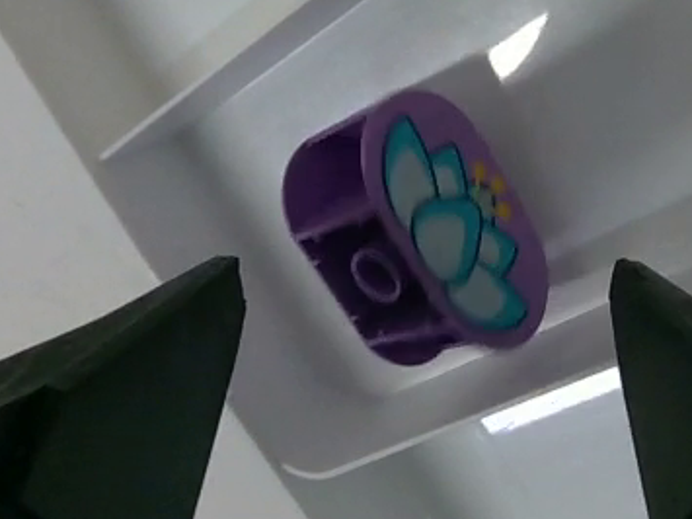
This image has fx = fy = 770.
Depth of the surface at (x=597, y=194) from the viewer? 18.3 centimetres
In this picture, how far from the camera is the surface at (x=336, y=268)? 16.1 centimetres
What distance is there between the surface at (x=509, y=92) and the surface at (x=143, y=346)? 11.3 centimetres
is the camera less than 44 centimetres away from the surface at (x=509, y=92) yep
